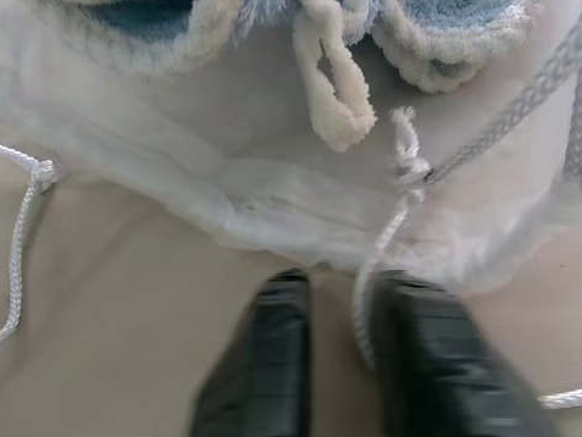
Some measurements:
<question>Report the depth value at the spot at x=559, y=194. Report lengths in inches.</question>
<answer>3.2 in</answer>
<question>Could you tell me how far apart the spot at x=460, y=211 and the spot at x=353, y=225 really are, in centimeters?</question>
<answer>2.3 cm</answer>
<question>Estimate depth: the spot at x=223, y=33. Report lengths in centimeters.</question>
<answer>7.3 cm</answer>
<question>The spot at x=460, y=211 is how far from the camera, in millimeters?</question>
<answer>102 mm</answer>
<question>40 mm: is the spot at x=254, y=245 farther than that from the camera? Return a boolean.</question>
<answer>true</answer>
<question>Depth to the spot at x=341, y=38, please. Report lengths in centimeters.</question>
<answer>8.4 cm</answer>
